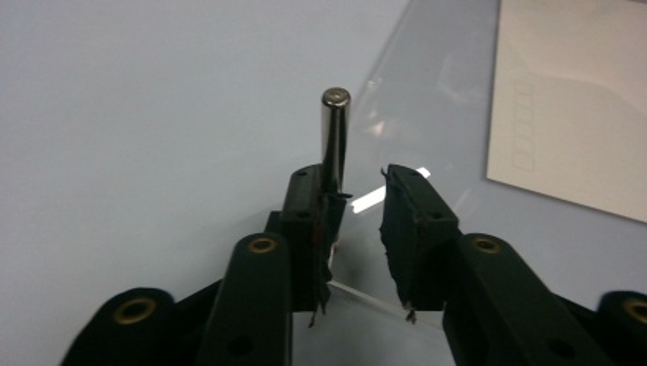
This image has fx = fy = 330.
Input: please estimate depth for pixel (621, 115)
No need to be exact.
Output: 17 centimeters
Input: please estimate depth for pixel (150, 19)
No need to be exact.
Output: 20 centimeters
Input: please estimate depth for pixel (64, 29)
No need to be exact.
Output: 20 centimeters
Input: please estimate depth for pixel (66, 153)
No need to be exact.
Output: 14 centimeters
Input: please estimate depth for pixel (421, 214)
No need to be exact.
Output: 8 centimeters
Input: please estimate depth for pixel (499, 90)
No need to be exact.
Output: 17 centimeters
